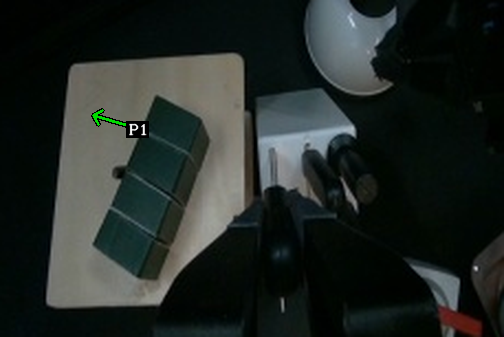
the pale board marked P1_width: 14.4 cm
